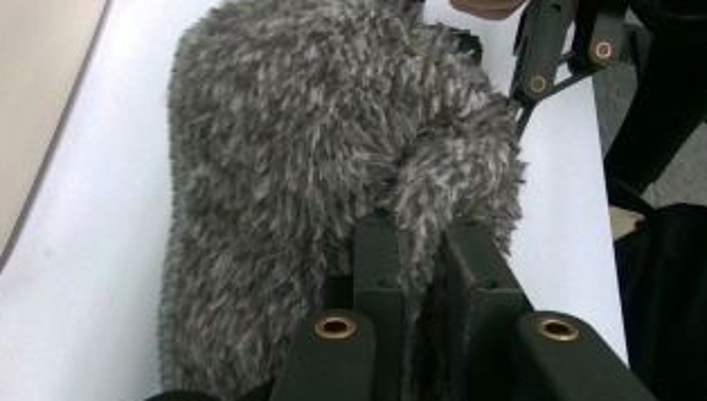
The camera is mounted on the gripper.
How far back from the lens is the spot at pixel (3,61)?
26.2 centimetres.
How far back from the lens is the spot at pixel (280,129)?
10.2 centimetres.
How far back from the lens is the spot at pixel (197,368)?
9.5 centimetres.
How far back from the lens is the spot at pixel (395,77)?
10.7 centimetres.
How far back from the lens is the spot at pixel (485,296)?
7.3 centimetres.
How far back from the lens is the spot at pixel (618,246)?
37.1 centimetres.
